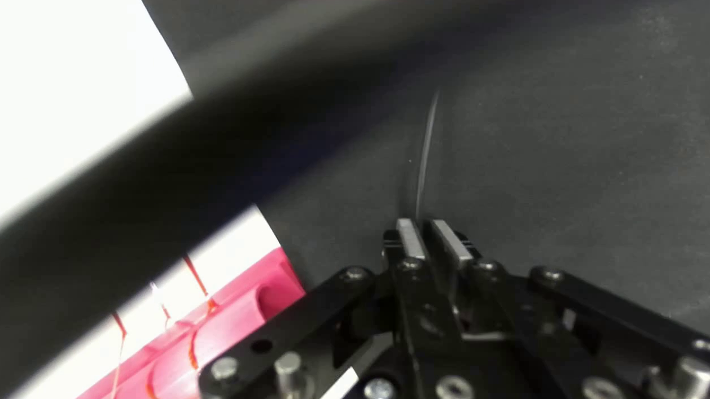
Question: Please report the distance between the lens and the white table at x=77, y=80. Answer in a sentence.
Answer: Looking through the camera, the white table at x=77, y=80 is about 0.201 m away.

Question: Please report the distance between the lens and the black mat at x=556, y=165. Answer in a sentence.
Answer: Looking through the camera, the black mat at x=556, y=165 is about 0.172 m away.

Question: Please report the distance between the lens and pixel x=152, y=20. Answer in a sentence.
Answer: Looking through the camera, pixel x=152, y=20 is about 0.185 m away.

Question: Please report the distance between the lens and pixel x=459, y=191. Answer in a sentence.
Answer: Looking through the camera, pixel x=459, y=191 is about 0.181 m away.

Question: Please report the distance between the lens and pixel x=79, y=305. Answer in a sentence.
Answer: Looking through the camera, pixel x=79, y=305 is about 0.230 m away.

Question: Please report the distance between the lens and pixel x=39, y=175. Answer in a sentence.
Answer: Looking through the camera, pixel x=39, y=175 is about 0.216 m away.

